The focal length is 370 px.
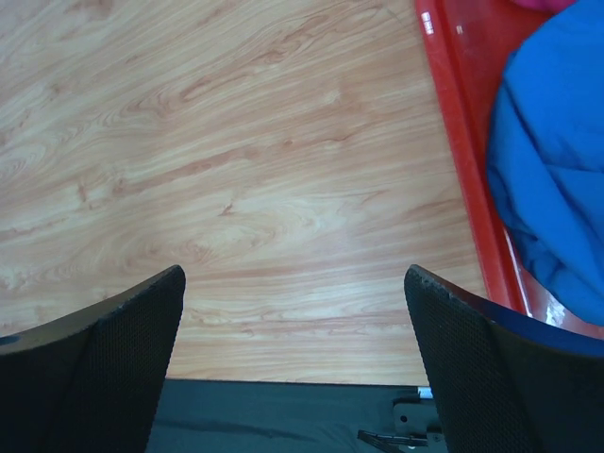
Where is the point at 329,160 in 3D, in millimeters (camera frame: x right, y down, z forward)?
(33, -66, 377)

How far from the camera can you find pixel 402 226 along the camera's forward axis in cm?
34.5

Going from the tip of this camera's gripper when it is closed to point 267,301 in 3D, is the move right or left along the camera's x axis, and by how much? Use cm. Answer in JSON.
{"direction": "left", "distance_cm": 3.3}

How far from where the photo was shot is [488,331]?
8.6 cm

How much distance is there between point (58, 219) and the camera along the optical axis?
0.60m

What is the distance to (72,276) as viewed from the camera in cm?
58.4

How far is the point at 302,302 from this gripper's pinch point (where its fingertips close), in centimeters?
25.5

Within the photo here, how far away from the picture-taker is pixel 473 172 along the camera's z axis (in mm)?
246

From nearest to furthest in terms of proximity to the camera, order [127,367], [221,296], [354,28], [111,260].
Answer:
[127,367]
[354,28]
[221,296]
[111,260]

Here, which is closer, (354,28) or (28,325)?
(354,28)

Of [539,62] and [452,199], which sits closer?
[539,62]

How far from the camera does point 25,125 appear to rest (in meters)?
0.63

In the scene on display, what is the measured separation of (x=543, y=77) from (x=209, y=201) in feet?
1.15

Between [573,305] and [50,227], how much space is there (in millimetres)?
707

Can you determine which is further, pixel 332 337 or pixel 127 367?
pixel 332 337

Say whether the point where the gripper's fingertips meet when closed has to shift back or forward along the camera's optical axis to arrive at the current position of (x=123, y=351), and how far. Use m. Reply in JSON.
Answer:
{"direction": "back", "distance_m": 0.052}

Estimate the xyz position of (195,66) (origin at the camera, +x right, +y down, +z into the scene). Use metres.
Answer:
(-0.127, -0.198, 0.453)

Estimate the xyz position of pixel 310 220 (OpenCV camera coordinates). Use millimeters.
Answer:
(14, -5, 389)

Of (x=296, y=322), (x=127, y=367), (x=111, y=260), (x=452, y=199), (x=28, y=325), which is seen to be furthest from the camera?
(x=28, y=325)

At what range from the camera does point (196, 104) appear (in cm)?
45.4

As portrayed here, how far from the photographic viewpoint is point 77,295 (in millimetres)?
579

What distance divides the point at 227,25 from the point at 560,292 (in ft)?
1.40

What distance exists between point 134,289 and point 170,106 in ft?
1.36

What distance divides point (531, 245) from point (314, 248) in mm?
197

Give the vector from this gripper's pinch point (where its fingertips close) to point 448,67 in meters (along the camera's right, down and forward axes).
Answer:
(0.106, -0.130, 0.103)

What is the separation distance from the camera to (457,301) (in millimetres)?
103

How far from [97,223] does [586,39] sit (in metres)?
0.60
